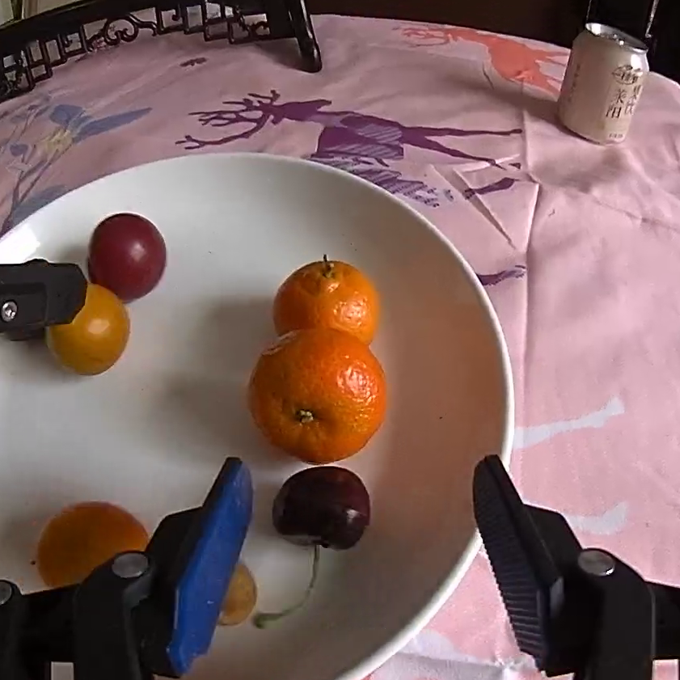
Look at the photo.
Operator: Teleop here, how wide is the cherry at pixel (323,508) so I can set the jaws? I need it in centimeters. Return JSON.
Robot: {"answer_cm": 3.0}
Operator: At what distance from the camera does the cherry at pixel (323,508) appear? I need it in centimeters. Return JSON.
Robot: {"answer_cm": 14.1}
